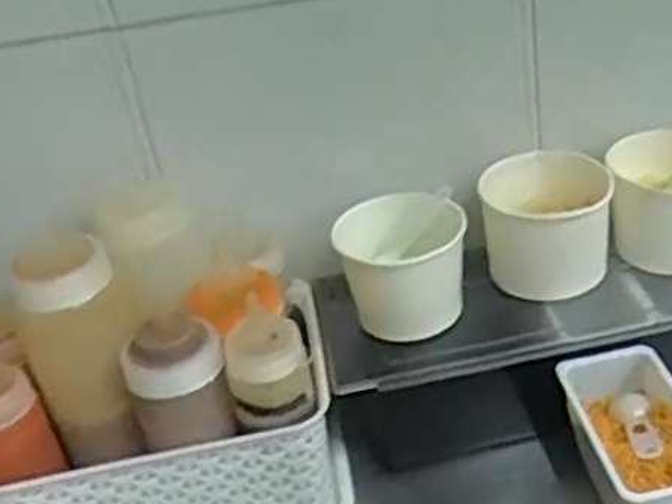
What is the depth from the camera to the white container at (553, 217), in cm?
71.3
